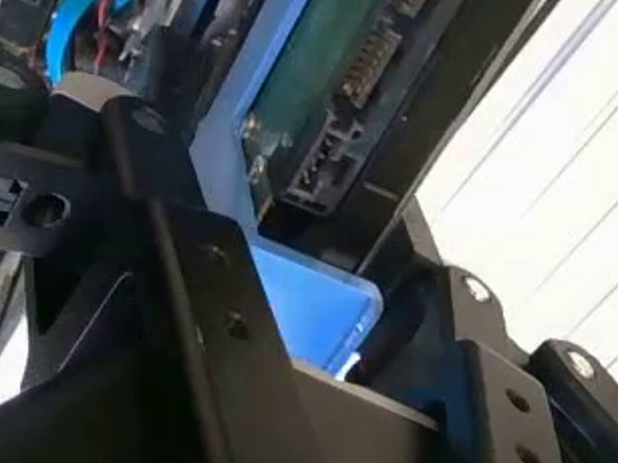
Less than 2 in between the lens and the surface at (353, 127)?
no

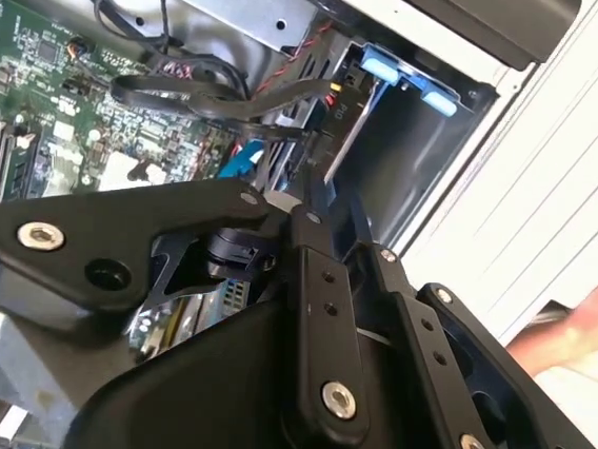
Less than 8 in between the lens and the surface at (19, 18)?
no

